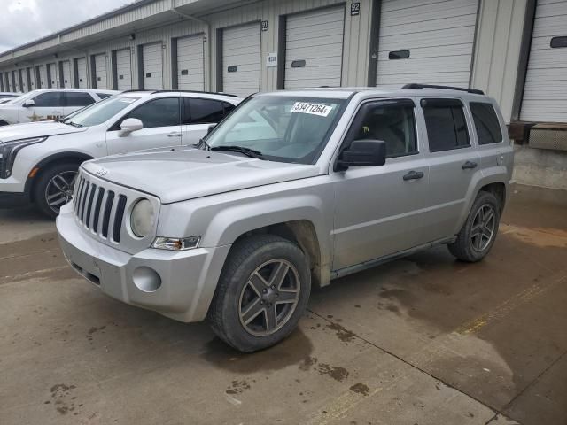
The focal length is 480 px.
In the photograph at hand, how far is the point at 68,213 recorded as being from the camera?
3.82 metres

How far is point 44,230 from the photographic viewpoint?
20.3 feet

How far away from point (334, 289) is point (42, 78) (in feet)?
119

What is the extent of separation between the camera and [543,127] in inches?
330

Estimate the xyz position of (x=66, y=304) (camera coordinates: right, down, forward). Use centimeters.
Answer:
(-181, 77, 399)

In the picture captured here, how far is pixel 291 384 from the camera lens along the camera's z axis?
9.70 feet

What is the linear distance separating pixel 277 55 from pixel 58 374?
11908 millimetres

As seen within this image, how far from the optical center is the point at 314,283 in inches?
146

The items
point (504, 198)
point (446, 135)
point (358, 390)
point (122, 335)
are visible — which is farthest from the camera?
point (504, 198)

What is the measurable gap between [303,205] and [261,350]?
1.05 metres

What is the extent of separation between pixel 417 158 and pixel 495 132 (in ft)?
5.11

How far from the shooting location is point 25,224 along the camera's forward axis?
6488 mm

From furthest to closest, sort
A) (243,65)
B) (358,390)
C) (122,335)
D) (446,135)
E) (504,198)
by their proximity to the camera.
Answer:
(243,65)
(504,198)
(446,135)
(122,335)
(358,390)

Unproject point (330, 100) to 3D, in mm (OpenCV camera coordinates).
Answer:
(389, -919, 3924)

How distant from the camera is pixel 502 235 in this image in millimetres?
6422

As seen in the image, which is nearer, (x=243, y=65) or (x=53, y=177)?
(x=53, y=177)

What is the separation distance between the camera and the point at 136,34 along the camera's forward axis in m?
20.0

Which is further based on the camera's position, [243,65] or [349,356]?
[243,65]

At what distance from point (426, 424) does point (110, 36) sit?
22.8 m

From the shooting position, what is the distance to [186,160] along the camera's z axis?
11.9 ft

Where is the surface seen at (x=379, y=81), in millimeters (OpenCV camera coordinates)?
(2284, -3105, 11375)

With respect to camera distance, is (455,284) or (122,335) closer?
(122,335)

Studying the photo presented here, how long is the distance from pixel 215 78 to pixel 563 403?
1485 cm
